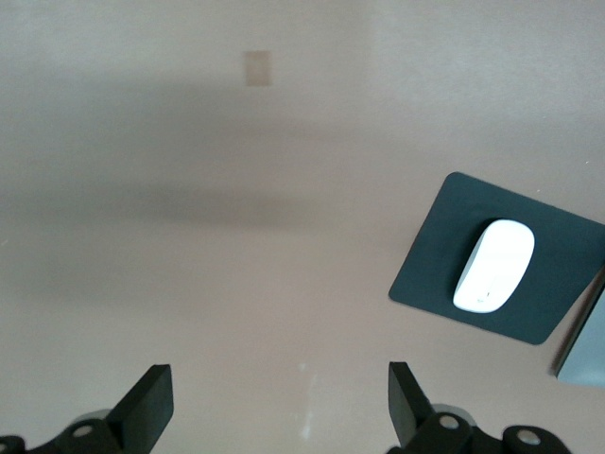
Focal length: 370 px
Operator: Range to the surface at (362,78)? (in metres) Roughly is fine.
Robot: 0.33 metres.
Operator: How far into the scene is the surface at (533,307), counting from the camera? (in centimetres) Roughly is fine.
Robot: 43 centimetres.
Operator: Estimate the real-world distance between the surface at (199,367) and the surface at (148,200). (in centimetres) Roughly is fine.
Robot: 23 centimetres.
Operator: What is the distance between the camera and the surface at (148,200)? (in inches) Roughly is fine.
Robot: 15 inches.
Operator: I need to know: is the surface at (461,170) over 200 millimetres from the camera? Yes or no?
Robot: Yes.
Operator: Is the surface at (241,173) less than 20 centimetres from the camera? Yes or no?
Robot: No.
